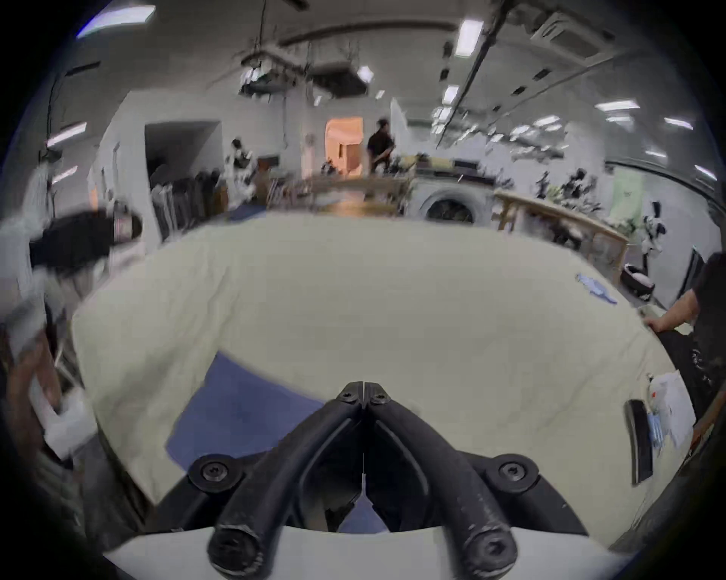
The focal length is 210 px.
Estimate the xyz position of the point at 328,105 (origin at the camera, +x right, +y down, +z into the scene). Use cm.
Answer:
(-100.3, -544.6, 472.7)

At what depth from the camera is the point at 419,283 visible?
0.448 meters

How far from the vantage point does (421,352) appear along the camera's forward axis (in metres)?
0.283

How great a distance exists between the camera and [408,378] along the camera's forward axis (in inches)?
9.67

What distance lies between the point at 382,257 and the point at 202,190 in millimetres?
4928

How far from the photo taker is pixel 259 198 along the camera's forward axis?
339.4 centimetres

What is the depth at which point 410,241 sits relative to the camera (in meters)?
0.687

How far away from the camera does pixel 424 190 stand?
1.310 meters

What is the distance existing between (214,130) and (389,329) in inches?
225.23

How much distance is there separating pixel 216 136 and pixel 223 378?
5.610m

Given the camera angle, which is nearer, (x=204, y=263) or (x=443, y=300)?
(x=443, y=300)

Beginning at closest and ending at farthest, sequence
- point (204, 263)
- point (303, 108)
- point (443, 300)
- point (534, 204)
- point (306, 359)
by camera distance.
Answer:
point (306, 359), point (443, 300), point (204, 263), point (534, 204), point (303, 108)

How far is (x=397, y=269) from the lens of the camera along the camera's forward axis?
50.2cm

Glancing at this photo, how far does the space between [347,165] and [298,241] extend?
6.173m

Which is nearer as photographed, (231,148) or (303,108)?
(231,148)

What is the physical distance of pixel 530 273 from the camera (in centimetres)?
51.4

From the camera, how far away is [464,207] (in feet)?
4.311

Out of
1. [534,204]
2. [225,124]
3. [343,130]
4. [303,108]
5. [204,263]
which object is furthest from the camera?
[343,130]

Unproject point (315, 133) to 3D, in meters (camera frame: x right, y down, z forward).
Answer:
(-1.424, -4.719, 5.253)

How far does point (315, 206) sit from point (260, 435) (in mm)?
1956

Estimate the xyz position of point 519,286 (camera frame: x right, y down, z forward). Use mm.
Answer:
(389, -9, 442)

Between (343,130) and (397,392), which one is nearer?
(397,392)

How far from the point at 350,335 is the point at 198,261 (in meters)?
0.565
